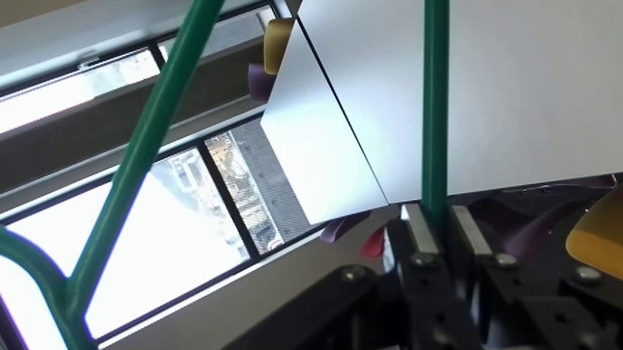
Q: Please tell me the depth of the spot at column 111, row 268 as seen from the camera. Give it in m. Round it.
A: 3.45
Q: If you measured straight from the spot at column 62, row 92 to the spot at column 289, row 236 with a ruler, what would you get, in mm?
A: 1946
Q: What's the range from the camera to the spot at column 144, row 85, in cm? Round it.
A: 326
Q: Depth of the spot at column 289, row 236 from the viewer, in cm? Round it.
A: 371
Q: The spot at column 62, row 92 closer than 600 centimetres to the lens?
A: Yes
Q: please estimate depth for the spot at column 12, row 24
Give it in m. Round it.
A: 2.75
